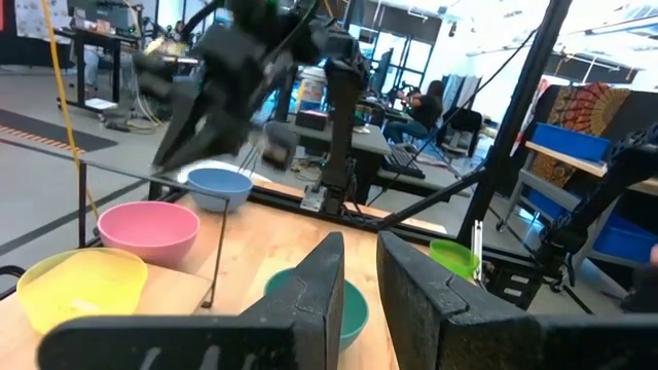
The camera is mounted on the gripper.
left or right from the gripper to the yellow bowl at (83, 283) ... Left.
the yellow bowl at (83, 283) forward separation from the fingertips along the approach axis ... 236 mm.
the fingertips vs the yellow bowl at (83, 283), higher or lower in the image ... Higher.
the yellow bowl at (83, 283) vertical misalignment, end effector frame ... Down 188 mm.
